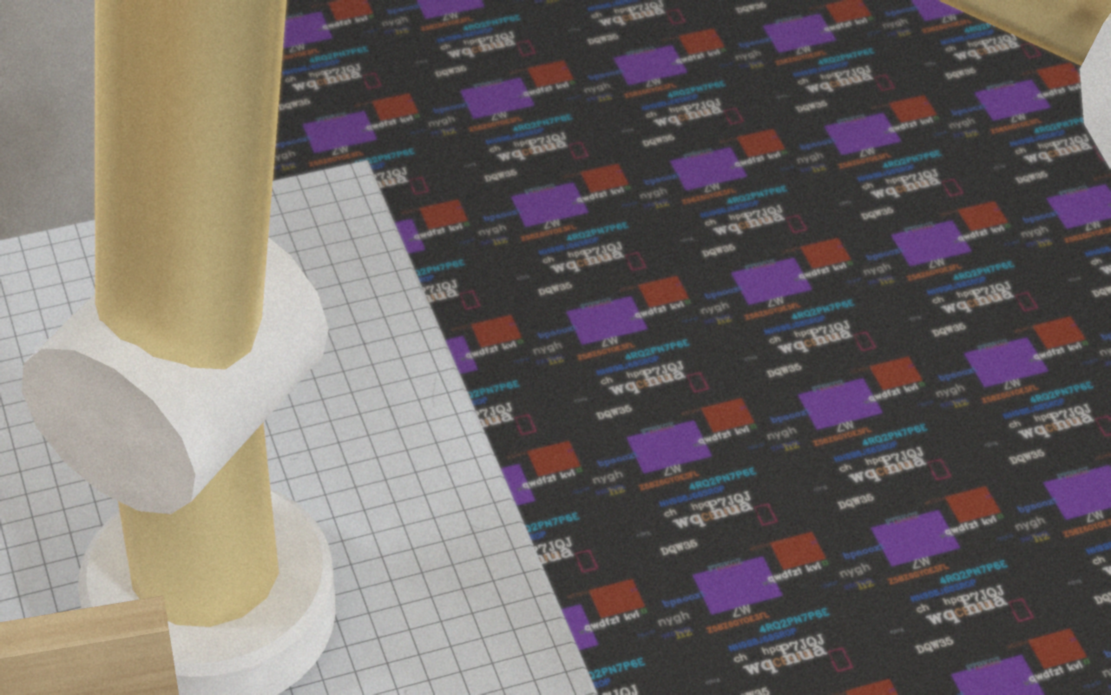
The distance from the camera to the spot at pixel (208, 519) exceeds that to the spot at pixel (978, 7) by 33.2 centimetres.
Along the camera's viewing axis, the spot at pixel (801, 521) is 215.9 centimetres out.
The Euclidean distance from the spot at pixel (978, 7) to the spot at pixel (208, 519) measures 45.5 centimetres.
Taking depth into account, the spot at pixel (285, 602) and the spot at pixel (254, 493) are 7.1 centimetres apart.
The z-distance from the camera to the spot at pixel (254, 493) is 109.0 centimetres.
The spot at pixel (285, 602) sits 113.9 centimetres from the camera.
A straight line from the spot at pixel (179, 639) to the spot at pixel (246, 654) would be 3.0 centimetres long.
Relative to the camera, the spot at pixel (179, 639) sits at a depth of 112.5 centimetres.
